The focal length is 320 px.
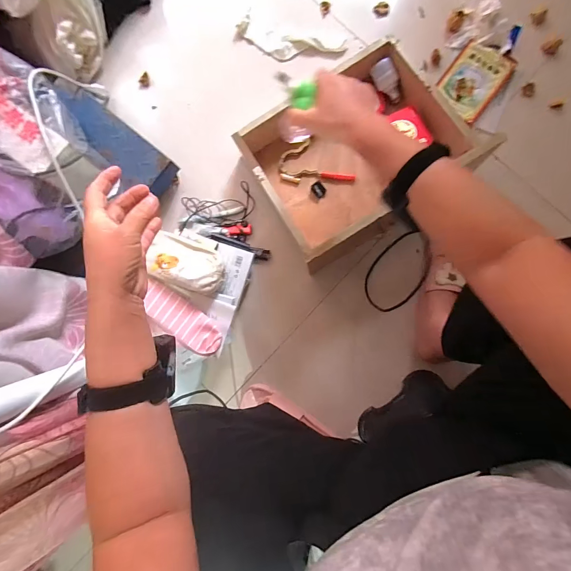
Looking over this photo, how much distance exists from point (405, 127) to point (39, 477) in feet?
2.706

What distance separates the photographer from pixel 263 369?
28.07 inches

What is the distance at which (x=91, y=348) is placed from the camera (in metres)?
0.297

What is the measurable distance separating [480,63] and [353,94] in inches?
18.52

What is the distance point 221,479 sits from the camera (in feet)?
1.322

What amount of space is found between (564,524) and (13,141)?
785 mm

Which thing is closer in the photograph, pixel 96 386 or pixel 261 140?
pixel 96 386

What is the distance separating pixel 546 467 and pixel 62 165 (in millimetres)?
758

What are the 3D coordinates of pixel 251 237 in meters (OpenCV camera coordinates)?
(-0.076, -0.106, 0.706)

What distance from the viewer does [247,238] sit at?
0.704 m

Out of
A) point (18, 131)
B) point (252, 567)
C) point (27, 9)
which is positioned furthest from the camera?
point (27, 9)

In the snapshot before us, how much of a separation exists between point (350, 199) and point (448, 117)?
227 millimetres

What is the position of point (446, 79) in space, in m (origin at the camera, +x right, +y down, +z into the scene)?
(0.341, -0.435, 0.675)

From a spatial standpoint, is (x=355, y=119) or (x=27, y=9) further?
(x=27, y=9)

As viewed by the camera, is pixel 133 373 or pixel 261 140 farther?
pixel 261 140

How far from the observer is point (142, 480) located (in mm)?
290

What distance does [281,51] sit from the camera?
705 millimetres

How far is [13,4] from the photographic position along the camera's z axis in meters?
0.620

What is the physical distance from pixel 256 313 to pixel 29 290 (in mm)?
411

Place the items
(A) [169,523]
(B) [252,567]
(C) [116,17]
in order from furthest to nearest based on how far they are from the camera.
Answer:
(C) [116,17], (B) [252,567], (A) [169,523]

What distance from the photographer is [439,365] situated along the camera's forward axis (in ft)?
2.140

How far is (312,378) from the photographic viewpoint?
28.84 inches

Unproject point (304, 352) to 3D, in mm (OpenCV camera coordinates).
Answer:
(43, 152, 727)
